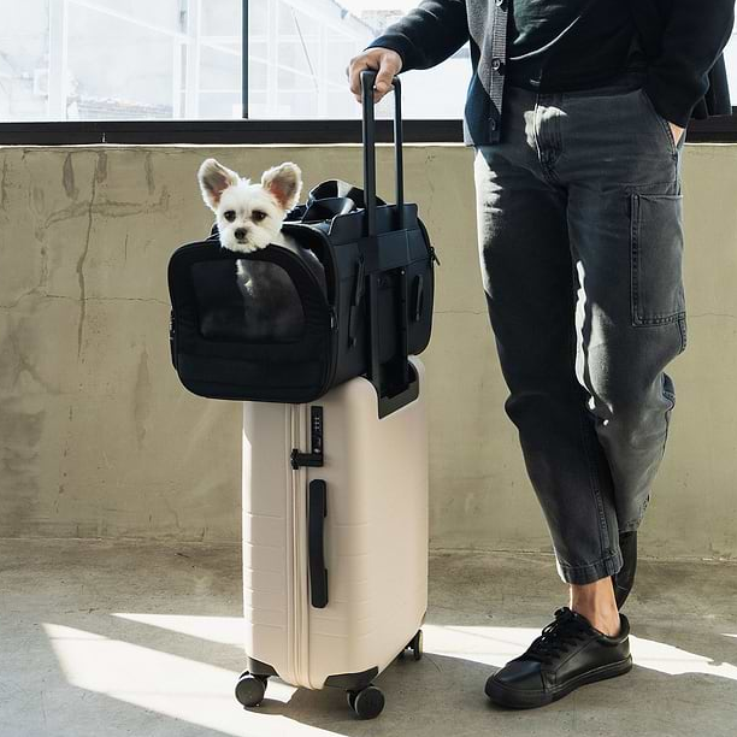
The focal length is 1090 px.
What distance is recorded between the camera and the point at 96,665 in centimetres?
183

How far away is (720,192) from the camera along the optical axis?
7.67 feet

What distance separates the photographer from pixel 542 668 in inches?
66.3

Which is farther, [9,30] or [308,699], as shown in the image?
[9,30]

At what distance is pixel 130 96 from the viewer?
2.64m

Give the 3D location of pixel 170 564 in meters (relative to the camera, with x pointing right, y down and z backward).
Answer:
(-0.44, 0.43, -2.40)

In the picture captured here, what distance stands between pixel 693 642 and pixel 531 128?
957 millimetres

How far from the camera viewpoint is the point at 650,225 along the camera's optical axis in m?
1.57

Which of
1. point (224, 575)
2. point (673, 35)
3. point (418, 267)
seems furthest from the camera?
point (224, 575)

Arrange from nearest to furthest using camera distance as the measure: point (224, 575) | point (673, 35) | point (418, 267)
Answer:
point (673, 35)
point (418, 267)
point (224, 575)

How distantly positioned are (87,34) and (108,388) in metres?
0.86

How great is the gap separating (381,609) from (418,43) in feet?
2.97

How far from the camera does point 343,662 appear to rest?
1.60m

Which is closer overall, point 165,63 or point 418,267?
point 418,267

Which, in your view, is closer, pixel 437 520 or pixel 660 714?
pixel 660 714

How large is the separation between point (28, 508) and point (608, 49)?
5.66 feet

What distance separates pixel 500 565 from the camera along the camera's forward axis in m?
2.39

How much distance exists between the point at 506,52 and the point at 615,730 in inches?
40.2

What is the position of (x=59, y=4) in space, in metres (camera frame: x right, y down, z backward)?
(-0.75, -0.88, -2.65)

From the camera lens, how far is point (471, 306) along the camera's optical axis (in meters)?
2.44

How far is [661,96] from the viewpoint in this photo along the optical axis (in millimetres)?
1545

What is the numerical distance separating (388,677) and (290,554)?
0.31 m

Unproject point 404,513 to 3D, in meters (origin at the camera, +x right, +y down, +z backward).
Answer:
(0.06, 0.23, -1.72)
